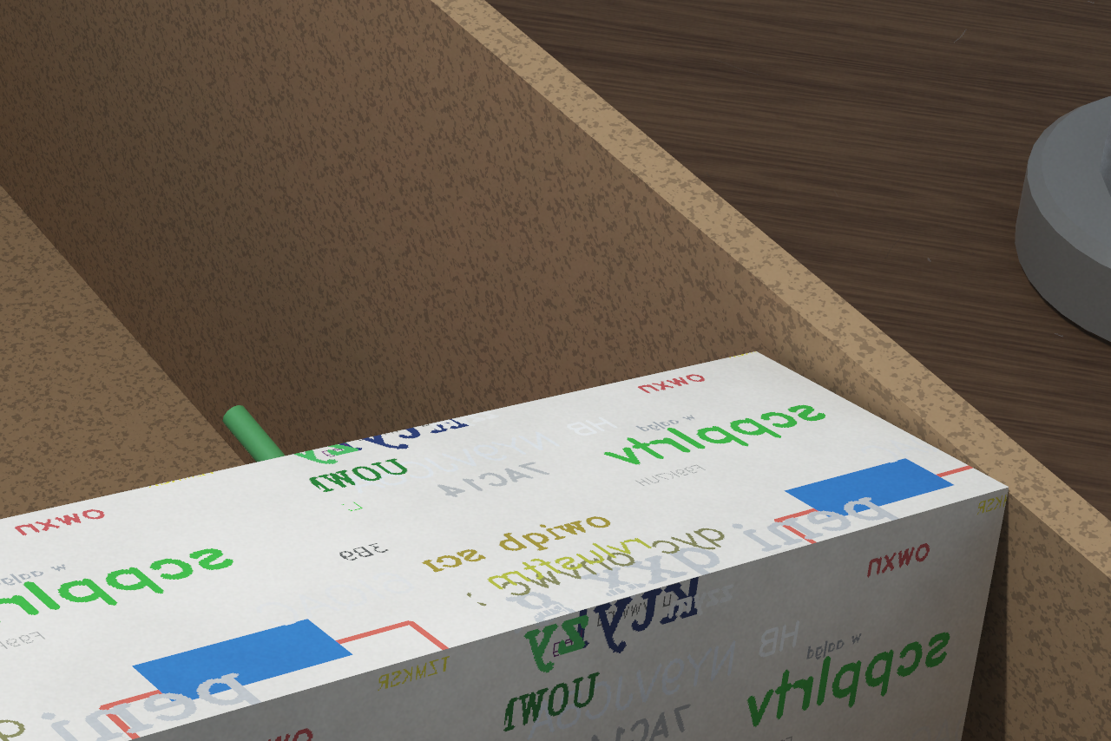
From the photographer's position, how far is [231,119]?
0.684 metres

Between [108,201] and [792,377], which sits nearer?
[792,377]

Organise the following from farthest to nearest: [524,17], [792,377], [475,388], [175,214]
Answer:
[524,17], [175,214], [475,388], [792,377]

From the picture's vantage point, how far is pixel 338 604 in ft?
1.279

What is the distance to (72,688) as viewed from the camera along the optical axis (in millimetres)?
360

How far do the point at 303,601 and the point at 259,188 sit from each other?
30.9cm

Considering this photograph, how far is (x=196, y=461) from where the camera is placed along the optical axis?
0.770 meters

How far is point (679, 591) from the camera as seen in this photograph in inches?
16.10

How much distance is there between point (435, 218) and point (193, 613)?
0.234 metres

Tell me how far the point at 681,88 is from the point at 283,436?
26.0 centimetres

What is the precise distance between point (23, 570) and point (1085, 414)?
1.579 feet

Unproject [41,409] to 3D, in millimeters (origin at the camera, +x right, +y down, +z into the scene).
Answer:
(-156, 12, 784)

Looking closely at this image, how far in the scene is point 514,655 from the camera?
0.390 m

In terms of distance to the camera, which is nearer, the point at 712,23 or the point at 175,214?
the point at 175,214

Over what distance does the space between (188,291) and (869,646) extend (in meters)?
0.357

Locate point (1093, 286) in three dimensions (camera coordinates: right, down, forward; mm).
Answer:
(170, -26, 818)

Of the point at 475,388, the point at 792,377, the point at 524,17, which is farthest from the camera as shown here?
the point at 524,17

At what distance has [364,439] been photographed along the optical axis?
44.5 cm

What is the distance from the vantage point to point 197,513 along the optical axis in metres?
0.413

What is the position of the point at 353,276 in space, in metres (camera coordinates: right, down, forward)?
(-0.051, -0.024, 0.655)

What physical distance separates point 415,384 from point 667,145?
27.9 cm

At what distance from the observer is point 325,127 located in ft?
2.088
